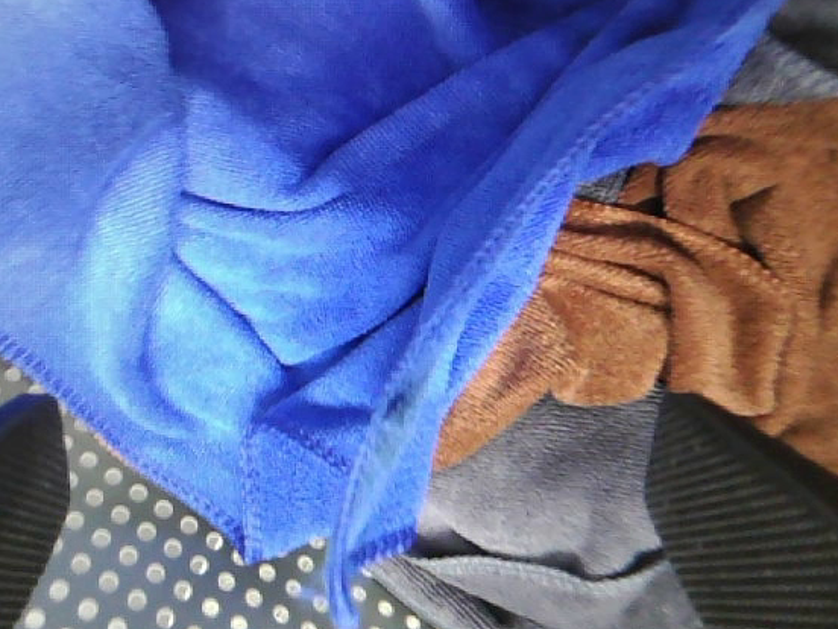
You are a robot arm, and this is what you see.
Panning which way, right or left, would be sensible if you want the brown cloth seen at (697, 300) centred in the shot? right
If something struck the brown cloth seen at (697, 300) on its right as seen in the photo, would the brown cloth seen at (697, 300) move toward the edge or the middle of the frame? the middle
